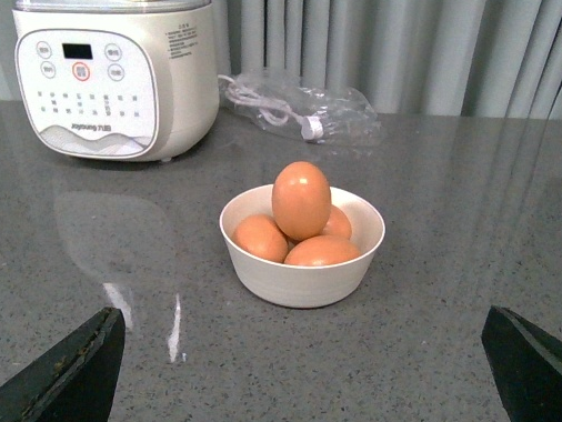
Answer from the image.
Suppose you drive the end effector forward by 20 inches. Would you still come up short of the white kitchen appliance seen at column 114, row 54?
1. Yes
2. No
2. No
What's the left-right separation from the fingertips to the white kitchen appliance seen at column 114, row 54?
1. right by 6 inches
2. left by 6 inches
2. left by 6 inches
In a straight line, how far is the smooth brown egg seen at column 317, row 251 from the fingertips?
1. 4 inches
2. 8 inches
2. 8 inches
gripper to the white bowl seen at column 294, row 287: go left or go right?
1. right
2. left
1. right
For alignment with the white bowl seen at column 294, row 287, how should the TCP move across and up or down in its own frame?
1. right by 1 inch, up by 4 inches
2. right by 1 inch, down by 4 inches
2. right by 1 inch, down by 4 inches
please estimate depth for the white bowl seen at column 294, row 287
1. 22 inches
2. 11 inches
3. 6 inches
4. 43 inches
2. 11 inches
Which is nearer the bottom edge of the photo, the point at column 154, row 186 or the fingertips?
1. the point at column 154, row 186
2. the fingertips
2. the fingertips
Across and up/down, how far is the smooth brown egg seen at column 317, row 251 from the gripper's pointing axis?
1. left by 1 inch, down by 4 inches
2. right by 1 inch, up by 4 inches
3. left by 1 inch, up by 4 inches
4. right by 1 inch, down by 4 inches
4. right by 1 inch, down by 4 inches
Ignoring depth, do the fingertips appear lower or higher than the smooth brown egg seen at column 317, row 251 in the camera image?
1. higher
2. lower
2. lower
